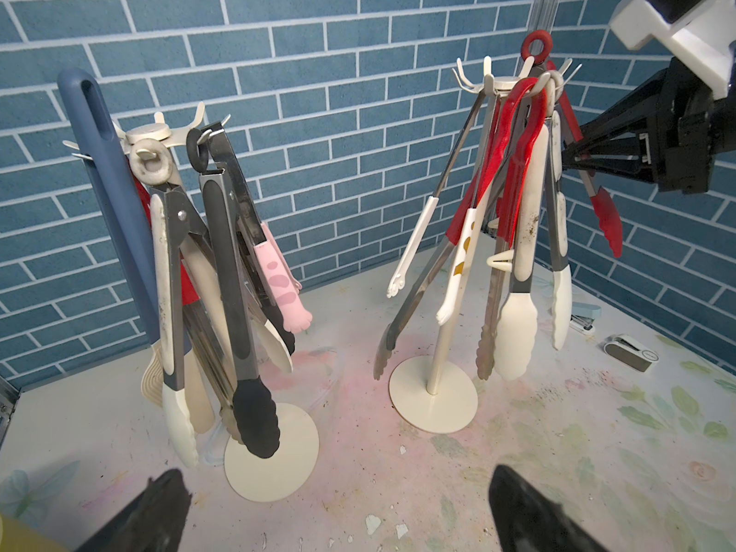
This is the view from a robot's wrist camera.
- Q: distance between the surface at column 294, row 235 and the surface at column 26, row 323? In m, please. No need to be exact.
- 0.50 metres.
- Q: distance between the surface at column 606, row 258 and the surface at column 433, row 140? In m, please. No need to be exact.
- 0.46 metres.
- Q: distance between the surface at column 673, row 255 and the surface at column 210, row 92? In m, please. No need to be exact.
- 0.87 metres.
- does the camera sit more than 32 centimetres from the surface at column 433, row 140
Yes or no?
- Yes.
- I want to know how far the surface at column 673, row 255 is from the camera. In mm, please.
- 649 millimetres.
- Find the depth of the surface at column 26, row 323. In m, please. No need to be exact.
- 0.48 metres.
